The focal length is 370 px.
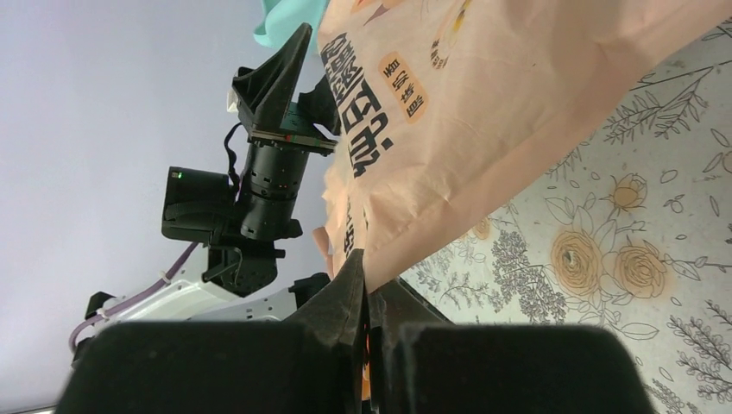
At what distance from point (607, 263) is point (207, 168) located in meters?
0.745

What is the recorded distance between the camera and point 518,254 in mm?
277

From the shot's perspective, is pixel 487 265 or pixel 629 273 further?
pixel 487 265

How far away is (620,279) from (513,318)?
10.7 cm

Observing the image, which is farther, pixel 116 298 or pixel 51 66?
pixel 51 66

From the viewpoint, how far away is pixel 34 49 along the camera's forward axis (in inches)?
26.27

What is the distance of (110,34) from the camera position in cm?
69.5

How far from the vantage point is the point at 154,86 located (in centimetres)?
72.6

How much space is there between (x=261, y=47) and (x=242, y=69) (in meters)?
0.482

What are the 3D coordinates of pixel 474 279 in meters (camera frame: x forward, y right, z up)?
(0.343, 0.096, -0.062)

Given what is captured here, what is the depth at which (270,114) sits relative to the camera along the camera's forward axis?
0.958 feet

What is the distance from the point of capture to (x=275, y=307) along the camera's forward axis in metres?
0.524

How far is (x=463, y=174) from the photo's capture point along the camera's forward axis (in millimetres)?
113

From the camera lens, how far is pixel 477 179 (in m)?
0.112

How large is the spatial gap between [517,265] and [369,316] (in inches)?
8.79

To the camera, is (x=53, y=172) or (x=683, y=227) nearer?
(x=683, y=227)

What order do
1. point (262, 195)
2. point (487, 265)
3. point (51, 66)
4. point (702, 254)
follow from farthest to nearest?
point (51, 66)
point (262, 195)
point (487, 265)
point (702, 254)

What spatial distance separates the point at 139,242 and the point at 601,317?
0.813m

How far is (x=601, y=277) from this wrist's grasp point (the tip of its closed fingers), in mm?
142

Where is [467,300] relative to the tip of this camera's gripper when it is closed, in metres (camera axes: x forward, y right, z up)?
(0.209, 0.095, -0.068)

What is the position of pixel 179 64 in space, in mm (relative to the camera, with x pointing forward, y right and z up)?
(732, -376, 291)

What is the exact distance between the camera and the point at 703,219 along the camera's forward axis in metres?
0.153

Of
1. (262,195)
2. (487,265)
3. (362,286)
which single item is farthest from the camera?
(262,195)

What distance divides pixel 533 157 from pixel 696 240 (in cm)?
10.6

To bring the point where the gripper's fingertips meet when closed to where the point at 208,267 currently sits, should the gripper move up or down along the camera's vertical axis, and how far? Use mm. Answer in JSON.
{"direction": "down", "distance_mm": 44}

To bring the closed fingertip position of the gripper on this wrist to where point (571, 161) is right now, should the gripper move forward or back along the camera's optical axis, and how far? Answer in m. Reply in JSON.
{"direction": "forward", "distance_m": 0.070}

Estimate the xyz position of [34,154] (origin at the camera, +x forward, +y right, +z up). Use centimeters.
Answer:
(68.8, -62.4, 10.5)
